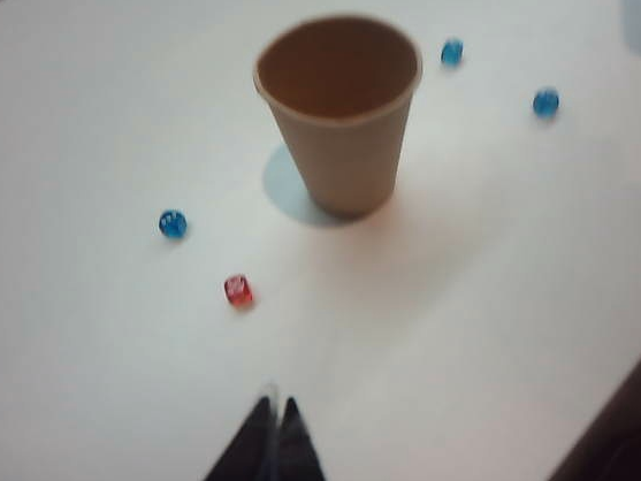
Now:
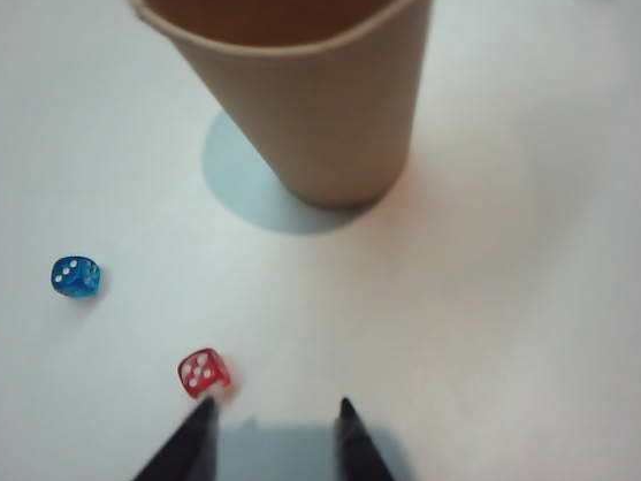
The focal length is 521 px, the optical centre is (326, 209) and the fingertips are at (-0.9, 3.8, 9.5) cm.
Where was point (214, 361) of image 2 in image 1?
[246, 282]
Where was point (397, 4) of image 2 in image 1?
[389, 107]
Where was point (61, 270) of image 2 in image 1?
[166, 217]
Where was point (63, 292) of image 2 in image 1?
[163, 231]
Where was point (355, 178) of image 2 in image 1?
[353, 196]
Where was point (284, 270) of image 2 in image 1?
[300, 245]
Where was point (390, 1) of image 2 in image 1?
[385, 104]
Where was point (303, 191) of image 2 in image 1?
[322, 202]
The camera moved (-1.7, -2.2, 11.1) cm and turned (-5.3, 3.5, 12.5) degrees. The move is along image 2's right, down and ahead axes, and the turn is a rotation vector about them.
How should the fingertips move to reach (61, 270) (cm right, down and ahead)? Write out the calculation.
Same point in image 1: (166, 217)
Lens distortion: small
With the camera's turn undone = (166, 217) rotated by (5.3, -3.5, -12.5) degrees = (131, 207)
Shift in x = 131 − 61 = 70 px
Pixels from centre = 131 − 326 = -195 px
Depth = (focal length × move right − pixels from centre × move ahead) / shift = (521 × (-1.7) − (-195) × 11.1) / 70 = (-885.7 − (-2164.5)) / 70 = 1278.8 / 70 = 18.3 cm
Right of the camera = (x − centre x) × depth / focal length = (61 − 326) × 18.3 / 521 = -9.3 cm
Down from the camera = (y − centre y) × depth / focal length = (270 − 209) × 18.3 / 521 = 2.1 cm
Offset = (right, down, depth) − fingertips = (-9.3, 2.1, 18.3) − (-0.9, 3.8, 9.5) = (-8.4, -1.7, 8.8) cm
If I closed now, would that point be between the fingertips? no
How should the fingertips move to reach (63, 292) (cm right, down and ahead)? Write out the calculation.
Same point in image 1: (163, 231)
Lens distortion: small
With the camera's turn undone = (163, 231) rotated by (5.3, -3.5, -12.5) degrees = (132, 222)
Shift in y = 222 − 292 = -70 px
Pixels from centre = 222 − 209 = 13 px
Depth = (focal length × move down − pixels from centre × move ahead) / shift = (521 × (-2.2) − 13 × 11.1) / (-70) = (-1146.2 − 144.3) / (-70) = -1290.5 / (-70) = 18.4 cm
Right of the camera = (x − centre x) × depth / focal length = (63 − 326) × 18.4 / 521 = -9.3 cm
Down from the camera = (y − centre y) × depth / focal length = (292 − 209) × 18.4 / 521 = 2.9 cm
Offset = (right, down, depth) − fingertips = (-9.3, 2.9, 18.4) − (-0.9, 3.8, 9.5) = (-8.4, -0.9, 8.9) cm
If I closed now, would that point be between the fingertips? no
